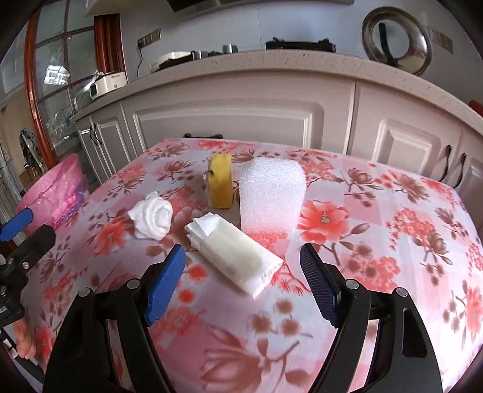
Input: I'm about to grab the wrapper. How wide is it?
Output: 1.7 inches
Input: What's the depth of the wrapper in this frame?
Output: 6.1 inches
